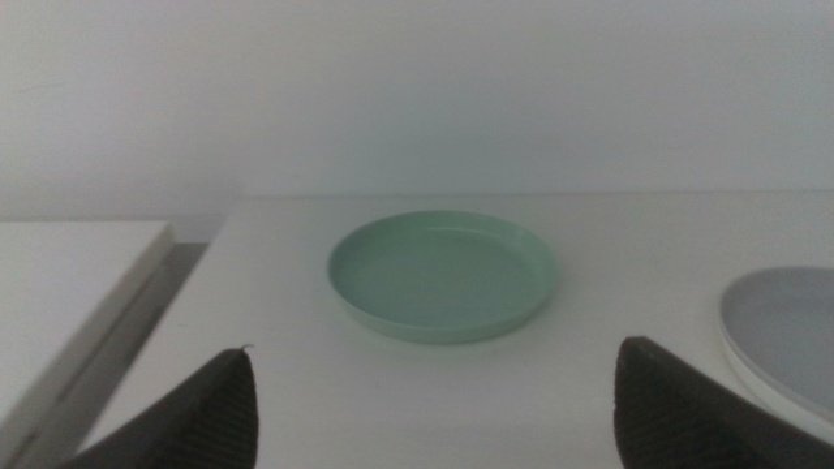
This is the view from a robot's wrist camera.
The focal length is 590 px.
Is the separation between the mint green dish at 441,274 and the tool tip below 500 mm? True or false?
True.
